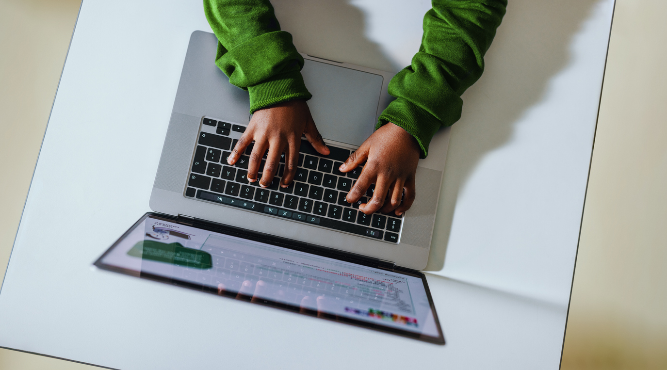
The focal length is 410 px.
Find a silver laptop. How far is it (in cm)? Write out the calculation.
Position in the image: (316, 173)
Endpoints: (170, 123), (434, 209)
Apparent span = sqrt((434 - 170)^2 + (209 - 123)^2) = 278 px
Actual span: about 36.0 cm
Distance from the camera = focal length * actual span / apparent span = 410 * 36.0 / 278 = 53.1 cm
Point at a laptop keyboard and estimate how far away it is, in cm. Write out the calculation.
Position in the image: (292, 199)
Endpoints: (194, 157), (400, 223)
Apparent span = sqrt((400 - 194)^2 + (223 - 157)^2) = 216 px
Actual span: about 27.8 cm
Distance from the camera = focal length * actual span / apparent span = 410 * 27.8 / 216 = 52.8 cm
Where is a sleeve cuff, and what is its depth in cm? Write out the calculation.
Position in the image: (412, 121)
Endpoints: (387, 106), (433, 135)
Apparent span = sqrt((433 - 387)^2 + (135 - 106)^2) = 54 px
Actual span: about 7.0 cm
Distance from the camera = focal length * actual span / apparent span = 410 * 7.0 / 54 = 53.1 cm
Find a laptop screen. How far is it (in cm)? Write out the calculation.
Position in the image: (276, 277)
Endpoints: (116, 243), (433, 312)
Apparent span = sqrt((433 - 116)^2 + (312 - 243)^2) = 324 px
Actual span: about 33.1 cm
Distance from the camera = focal length * actual span / apparent span = 410 * 33.1 / 324 = 41.9 cm
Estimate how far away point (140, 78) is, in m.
0.57
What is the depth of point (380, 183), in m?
0.53
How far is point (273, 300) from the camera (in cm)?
39.1
